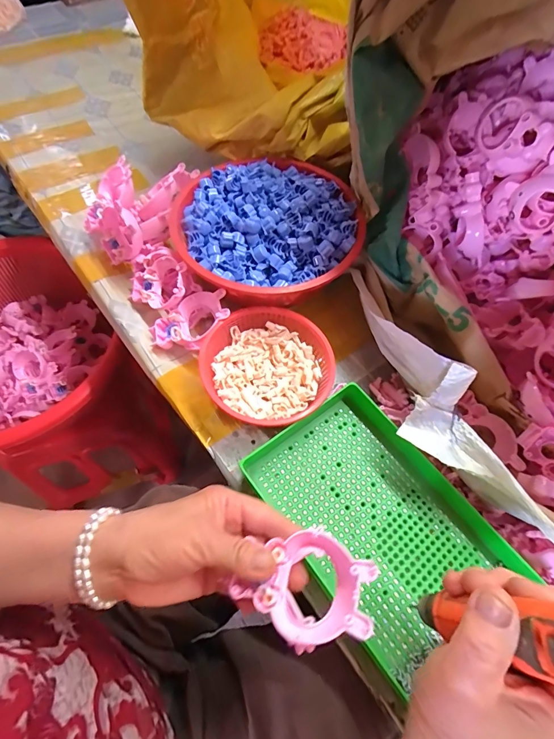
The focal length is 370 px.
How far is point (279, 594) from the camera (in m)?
0.22
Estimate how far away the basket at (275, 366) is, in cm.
39.2
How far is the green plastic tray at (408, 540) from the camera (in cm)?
33.2
